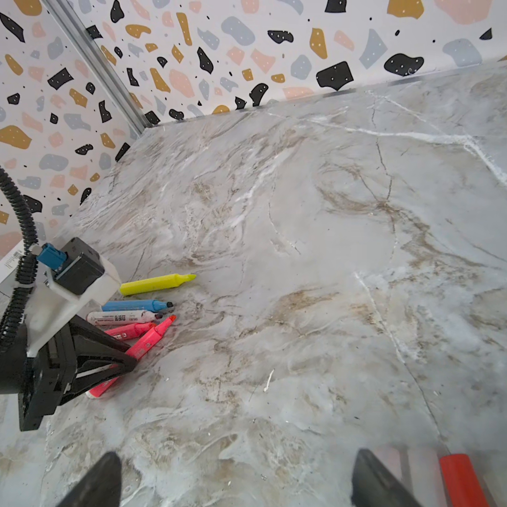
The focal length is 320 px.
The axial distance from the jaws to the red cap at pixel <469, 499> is 1.6 inches.
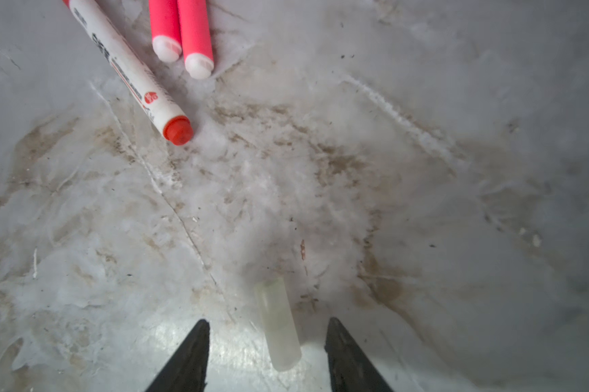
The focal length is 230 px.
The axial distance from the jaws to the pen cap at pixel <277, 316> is 0.7 inches.
